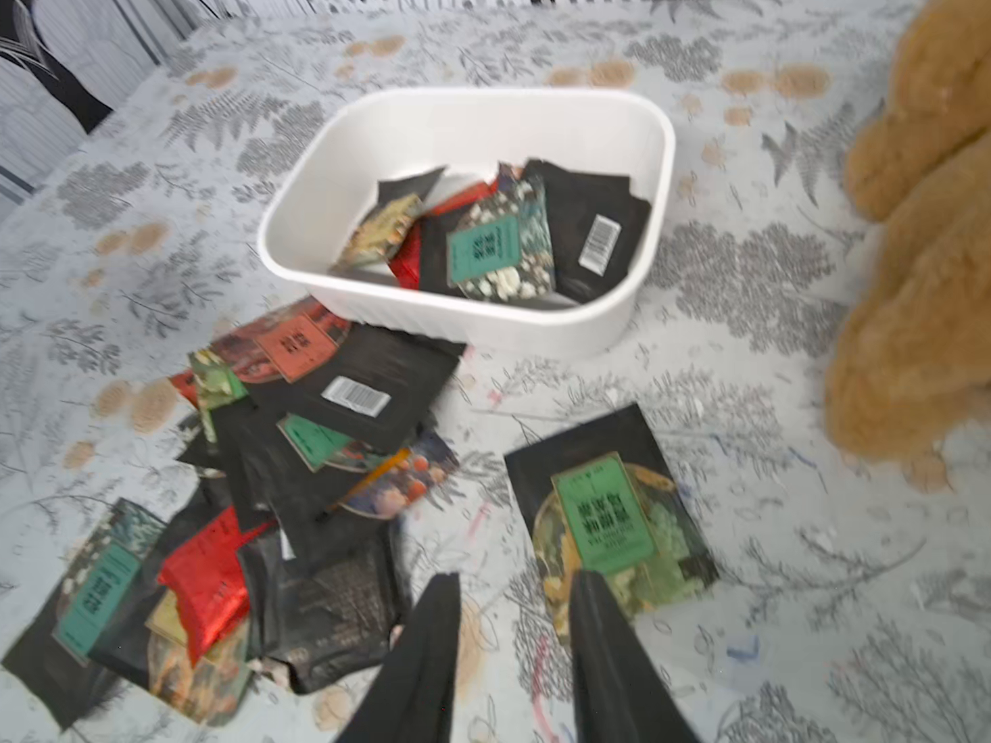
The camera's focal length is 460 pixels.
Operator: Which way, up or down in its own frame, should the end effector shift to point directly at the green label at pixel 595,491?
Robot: down
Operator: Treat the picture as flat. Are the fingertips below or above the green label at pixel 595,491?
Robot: below
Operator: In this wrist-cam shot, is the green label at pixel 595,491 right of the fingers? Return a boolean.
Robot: true
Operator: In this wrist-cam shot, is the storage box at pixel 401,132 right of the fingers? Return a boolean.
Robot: false
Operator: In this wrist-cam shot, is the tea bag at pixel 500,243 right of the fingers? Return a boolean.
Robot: false
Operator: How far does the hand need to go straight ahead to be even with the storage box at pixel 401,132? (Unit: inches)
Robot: 12.8
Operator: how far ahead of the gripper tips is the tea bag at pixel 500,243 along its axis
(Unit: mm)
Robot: 212
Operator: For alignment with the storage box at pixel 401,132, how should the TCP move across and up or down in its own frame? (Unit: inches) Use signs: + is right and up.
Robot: (-3.7, 2.5)
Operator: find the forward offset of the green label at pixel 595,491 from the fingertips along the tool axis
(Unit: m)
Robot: 0.113
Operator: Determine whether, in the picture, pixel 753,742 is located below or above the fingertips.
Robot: below
